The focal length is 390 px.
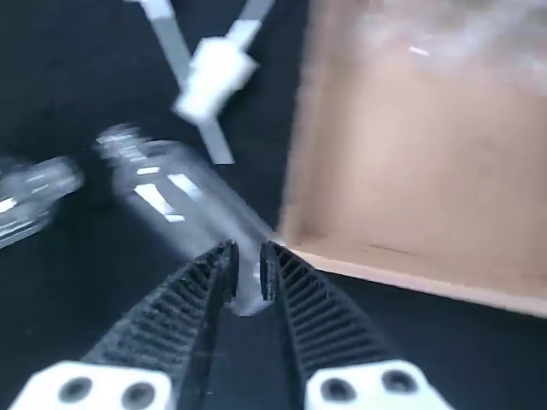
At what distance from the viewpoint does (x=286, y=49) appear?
8.16 inches

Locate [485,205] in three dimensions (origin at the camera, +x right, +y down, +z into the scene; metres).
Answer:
(0.121, 0.003, 0.217)

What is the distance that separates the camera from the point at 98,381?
0.075 meters

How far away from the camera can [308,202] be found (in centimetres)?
21.8

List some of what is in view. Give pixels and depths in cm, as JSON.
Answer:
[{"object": "box wall", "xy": [410, 154], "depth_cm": 21.6}]

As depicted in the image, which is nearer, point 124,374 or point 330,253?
point 124,374

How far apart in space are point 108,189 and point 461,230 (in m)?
0.198

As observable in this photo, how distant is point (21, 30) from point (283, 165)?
0.158 m

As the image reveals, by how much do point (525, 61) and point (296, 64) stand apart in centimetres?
12.3

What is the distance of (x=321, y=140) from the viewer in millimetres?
215

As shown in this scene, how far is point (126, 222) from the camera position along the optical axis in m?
0.220

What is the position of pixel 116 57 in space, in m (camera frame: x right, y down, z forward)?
(-0.081, -0.077, 0.209)

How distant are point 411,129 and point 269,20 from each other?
96 mm

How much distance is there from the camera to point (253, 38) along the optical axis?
207mm

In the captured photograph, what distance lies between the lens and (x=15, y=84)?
21.2cm

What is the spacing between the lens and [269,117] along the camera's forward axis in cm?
21.1

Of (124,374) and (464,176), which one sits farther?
(464,176)
